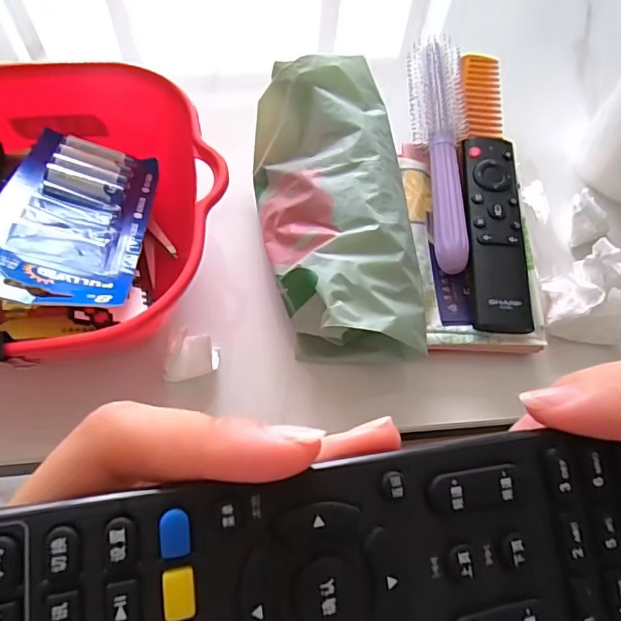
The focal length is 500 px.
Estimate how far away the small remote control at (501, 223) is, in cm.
35.8
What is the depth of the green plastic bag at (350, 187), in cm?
34.6
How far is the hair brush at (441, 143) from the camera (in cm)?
38.1
